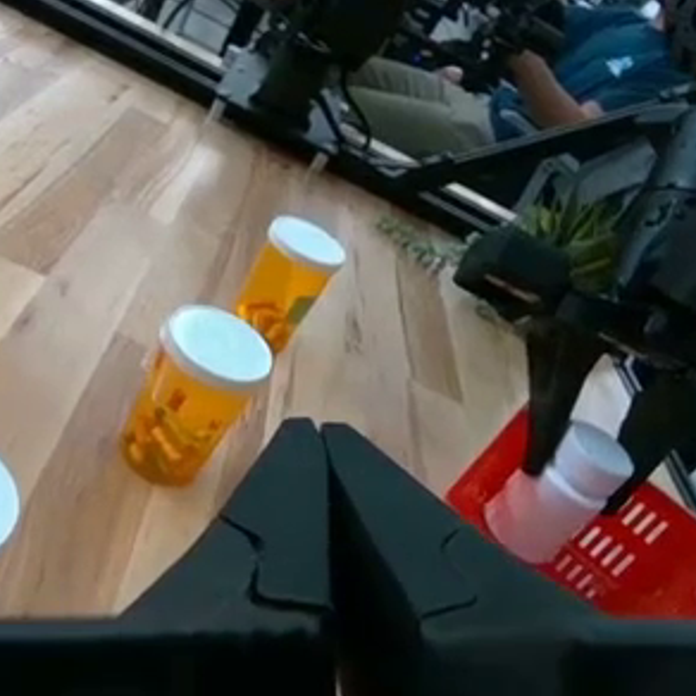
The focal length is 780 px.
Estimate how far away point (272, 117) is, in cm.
73.0
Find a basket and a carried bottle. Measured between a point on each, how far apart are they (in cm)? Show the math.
Basket: pixel (635, 563), depth ≈ 39.3 cm
Carried bottle: pixel (549, 504), depth ≈ 37.1 cm
Offset across the image ≈ 6.4 cm
Depth offset = 39.3 - 37.1 = 2.2 cm
Straight-line distance = √(offset across the image² + depth offset²) = √(6.4² + 2.2²) = 6.8 cm
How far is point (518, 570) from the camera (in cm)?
6.6
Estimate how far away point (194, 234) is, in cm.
52.4
